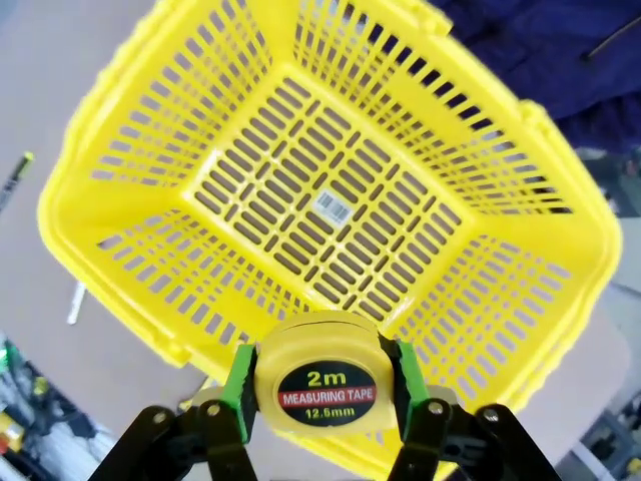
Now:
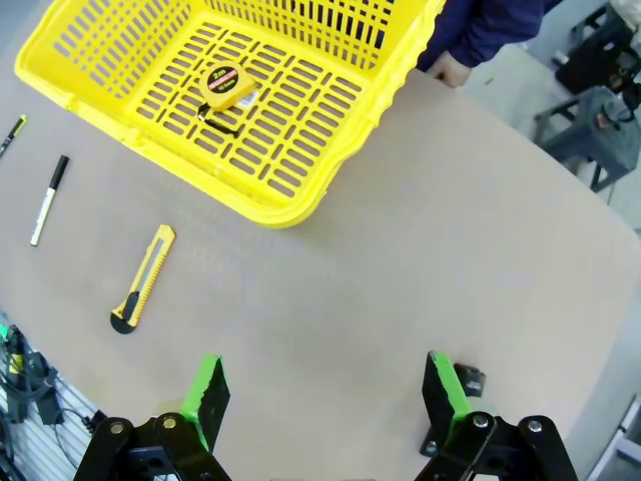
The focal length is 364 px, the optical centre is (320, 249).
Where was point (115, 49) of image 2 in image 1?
[175, 142]
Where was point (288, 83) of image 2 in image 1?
[388, 202]
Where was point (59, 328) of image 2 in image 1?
[114, 403]
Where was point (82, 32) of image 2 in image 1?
[131, 142]
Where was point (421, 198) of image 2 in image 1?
hidden
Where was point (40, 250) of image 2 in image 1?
[80, 328]
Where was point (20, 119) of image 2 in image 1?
[24, 158]
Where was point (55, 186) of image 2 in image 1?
hidden
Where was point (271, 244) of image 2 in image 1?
hidden
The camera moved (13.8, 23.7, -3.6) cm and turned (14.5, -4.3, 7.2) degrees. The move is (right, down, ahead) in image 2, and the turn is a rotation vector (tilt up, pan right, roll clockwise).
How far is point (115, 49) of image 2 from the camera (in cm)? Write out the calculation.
In image 1: (175, 142)
Lens distortion: too large to triangulate
Estimated depth ≈ 33.9 cm
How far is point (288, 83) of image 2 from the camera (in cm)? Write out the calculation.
In image 1: (388, 202)
Lens distortion: too large to triangulate
Estimated depth ≈ 40.8 cm
